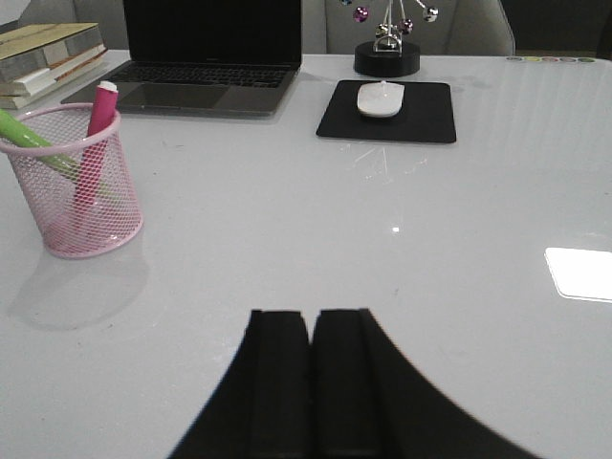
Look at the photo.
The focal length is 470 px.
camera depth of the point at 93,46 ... 79.5 cm
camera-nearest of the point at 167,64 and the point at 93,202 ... the point at 93,202
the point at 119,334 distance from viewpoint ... 32.0 cm
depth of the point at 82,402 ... 27.8 cm
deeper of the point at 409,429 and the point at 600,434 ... the point at 600,434
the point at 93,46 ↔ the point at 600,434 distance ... 84.6 cm
